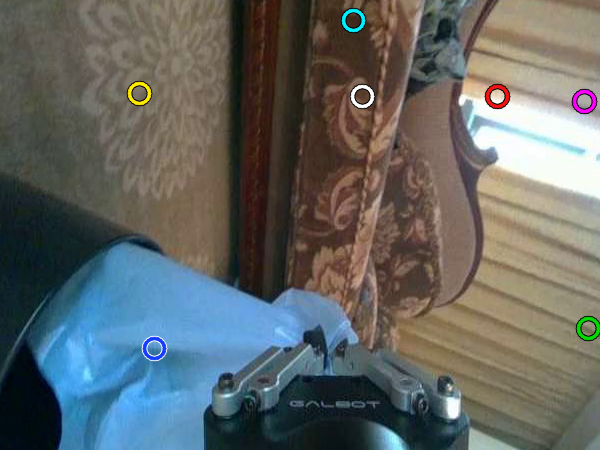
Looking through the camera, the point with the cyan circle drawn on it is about 0.6 m away.
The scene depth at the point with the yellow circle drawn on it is 0.6 m.
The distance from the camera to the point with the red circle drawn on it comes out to 2.0 m.
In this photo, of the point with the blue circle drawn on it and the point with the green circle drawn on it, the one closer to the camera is the point with the blue circle drawn on it.
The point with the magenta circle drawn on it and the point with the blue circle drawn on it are 2.5 m apart.
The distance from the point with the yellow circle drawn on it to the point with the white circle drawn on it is 0.4 m.
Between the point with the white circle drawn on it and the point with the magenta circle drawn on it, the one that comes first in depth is the point with the white circle drawn on it.
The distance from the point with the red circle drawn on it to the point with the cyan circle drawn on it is 1.8 m.
